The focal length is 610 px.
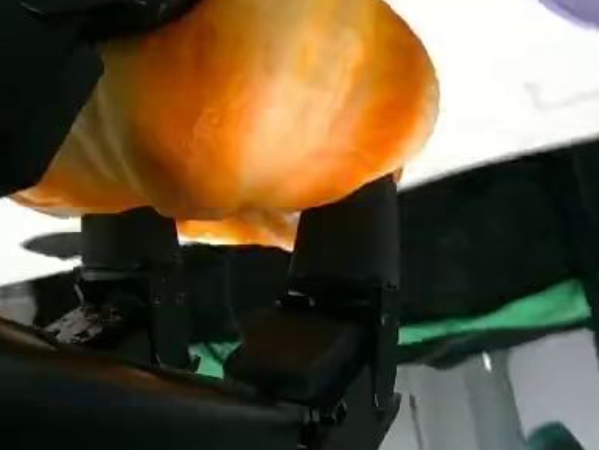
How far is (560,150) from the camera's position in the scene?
74.0cm

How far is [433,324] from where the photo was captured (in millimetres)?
740

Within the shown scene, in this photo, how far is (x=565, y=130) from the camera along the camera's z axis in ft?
1.283

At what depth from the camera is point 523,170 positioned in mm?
743

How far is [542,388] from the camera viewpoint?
1.481 metres

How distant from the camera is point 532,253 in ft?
2.360

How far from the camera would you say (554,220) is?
28.45 inches

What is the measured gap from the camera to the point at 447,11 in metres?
0.228

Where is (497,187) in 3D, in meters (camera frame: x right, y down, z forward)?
(0.239, -0.045, 0.743)

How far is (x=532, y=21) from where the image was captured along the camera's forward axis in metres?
0.246

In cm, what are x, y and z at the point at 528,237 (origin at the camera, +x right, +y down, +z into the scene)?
(27.1, 1.5, 72.4)

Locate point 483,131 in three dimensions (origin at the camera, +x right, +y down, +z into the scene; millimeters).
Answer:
(108, -55, 363)
